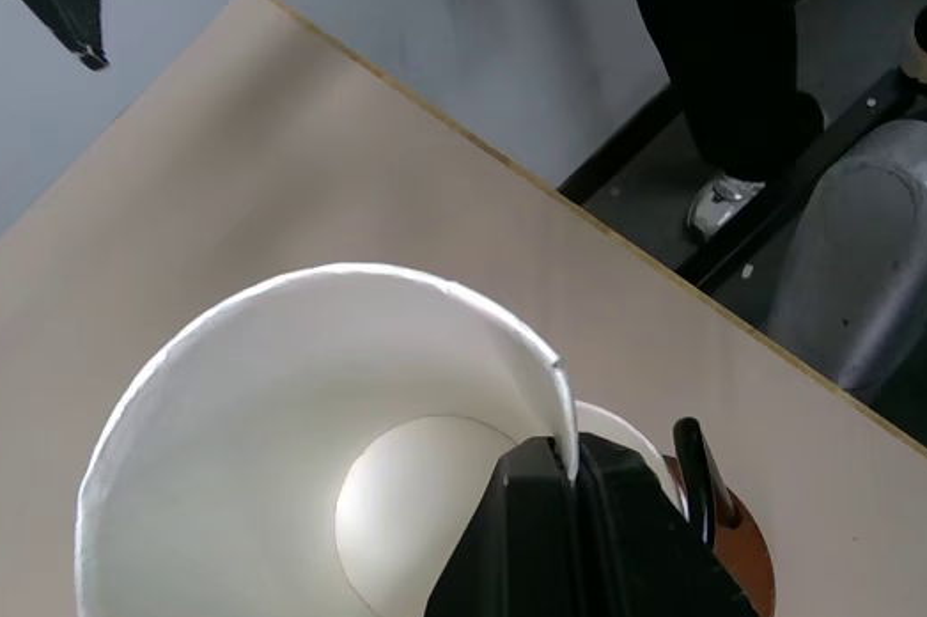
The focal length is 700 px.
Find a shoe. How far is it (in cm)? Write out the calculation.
Position in the image: (725, 194)
Edges: (689, 231), (740, 180)
Size in pixels = √((740 − 689)² + (231 − 180)²) = 72 px
Actual size ≈ 9.4 cm
Depth = focal length × actual size ÷ size in pixels = 700 × 9.4 ÷ 72 = 91.4 cm
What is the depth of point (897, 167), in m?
0.388
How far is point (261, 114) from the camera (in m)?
0.474
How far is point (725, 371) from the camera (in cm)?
28.9
